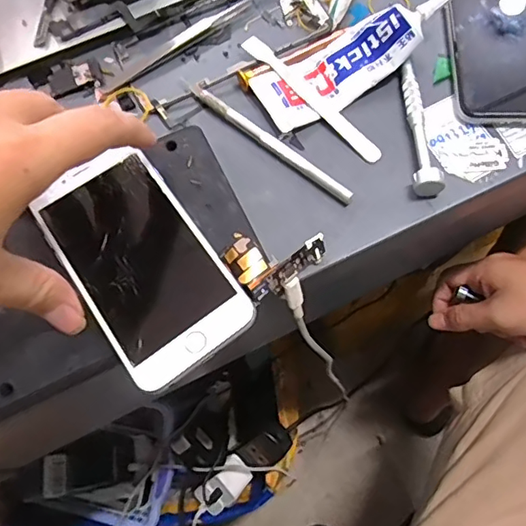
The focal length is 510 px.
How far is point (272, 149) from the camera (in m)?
0.315
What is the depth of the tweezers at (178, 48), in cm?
34.9
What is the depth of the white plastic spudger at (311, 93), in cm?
32.9
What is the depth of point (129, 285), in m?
0.264
